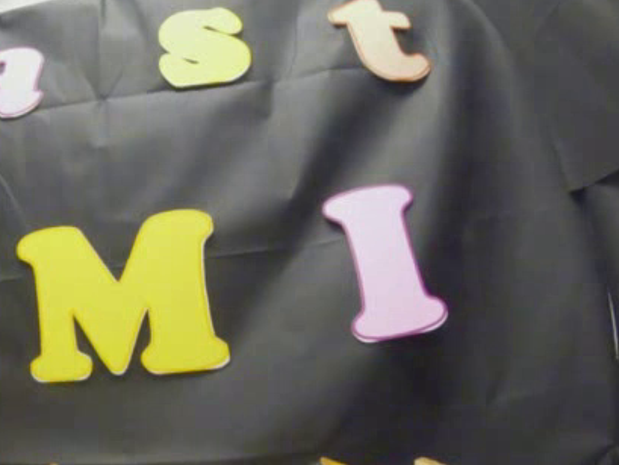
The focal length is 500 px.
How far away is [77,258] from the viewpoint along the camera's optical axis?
76.1 cm

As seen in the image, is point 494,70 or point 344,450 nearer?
point 344,450

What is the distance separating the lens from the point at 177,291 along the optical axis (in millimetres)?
774

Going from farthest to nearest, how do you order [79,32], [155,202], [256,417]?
1. [79,32]
2. [155,202]
3. [256,417]

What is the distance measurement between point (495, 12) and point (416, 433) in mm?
1062

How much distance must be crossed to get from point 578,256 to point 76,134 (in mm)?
1016

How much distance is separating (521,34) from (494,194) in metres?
0.46

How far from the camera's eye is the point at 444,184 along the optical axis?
888mm

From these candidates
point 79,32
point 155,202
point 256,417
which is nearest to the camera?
point 256,417

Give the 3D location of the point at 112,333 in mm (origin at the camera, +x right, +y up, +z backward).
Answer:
(-318, -188, -739)

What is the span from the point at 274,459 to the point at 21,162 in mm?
758

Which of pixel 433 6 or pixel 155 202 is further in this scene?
pixel 433 6

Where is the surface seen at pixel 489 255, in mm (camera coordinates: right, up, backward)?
(341, -39, -872)

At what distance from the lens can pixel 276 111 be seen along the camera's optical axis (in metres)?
0.90

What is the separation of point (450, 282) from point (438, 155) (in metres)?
0.27

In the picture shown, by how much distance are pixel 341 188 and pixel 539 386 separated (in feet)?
1.82

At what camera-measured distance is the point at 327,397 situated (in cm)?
74.7

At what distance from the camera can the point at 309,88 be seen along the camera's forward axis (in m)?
0.92

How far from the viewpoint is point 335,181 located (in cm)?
87.4

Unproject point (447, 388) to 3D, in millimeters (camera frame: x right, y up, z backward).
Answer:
(253, -292, -791)

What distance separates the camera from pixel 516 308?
2.776 feet

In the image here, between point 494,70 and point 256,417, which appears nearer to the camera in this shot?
point 256,417

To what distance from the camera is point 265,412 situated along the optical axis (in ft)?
2.40
